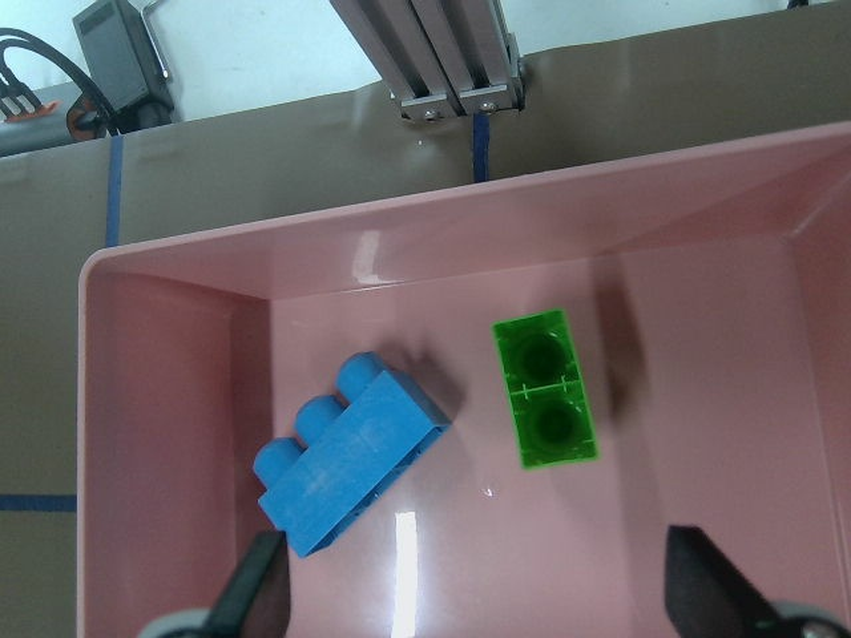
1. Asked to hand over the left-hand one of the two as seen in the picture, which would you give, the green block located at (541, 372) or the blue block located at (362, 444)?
the blue block
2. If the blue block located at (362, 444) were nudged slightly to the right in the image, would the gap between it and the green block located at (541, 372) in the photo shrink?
yes
